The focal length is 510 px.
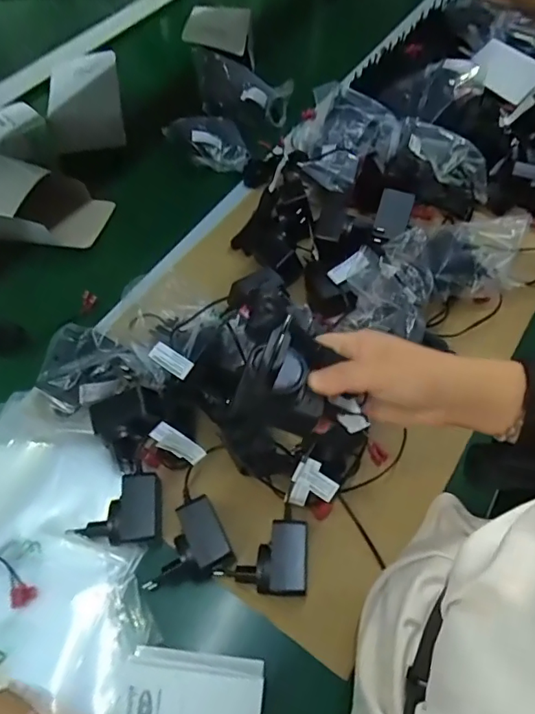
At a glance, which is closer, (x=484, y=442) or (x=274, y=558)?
(x=484, y=442)

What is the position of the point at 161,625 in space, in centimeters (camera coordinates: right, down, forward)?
(-8.9, 22.5, 42.7)

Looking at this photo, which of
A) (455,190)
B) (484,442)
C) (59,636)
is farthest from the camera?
(455,190)

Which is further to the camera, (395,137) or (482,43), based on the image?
(482,43)

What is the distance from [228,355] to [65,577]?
0.794 feet

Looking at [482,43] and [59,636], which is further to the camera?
[482,43]

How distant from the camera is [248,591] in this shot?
437 mm

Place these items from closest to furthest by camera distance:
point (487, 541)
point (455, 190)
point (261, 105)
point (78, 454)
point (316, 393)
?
point (487, 541) → point (316, 393) → point (78, 454) → point (455, 190) → point (261, 105)

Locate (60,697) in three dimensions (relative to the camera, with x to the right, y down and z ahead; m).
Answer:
(-0.161, 0.264, 0.395)

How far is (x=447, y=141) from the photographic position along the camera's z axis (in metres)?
0.647

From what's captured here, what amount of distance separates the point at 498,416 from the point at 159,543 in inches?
12.03

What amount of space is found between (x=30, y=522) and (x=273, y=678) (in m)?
0.248

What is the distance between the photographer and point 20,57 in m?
1.124

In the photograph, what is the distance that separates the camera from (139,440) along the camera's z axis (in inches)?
19.27

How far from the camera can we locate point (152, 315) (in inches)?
21.78

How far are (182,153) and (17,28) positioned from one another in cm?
62.8

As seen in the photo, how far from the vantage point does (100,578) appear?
438mm

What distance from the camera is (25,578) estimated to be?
43.1 centimetres

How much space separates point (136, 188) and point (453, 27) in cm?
59.3

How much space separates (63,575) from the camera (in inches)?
17.12

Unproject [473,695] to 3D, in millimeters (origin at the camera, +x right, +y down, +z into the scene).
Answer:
(91, 150, 225)

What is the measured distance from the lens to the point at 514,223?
0.558 m

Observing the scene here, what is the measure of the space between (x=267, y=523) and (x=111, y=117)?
1.999ft
